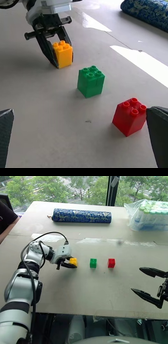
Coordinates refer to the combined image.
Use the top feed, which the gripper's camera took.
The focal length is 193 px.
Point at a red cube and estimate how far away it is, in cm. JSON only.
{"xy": [129, 115], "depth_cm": 24.5}
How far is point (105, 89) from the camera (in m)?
0.33
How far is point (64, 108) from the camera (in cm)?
29.3
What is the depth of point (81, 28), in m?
0.51
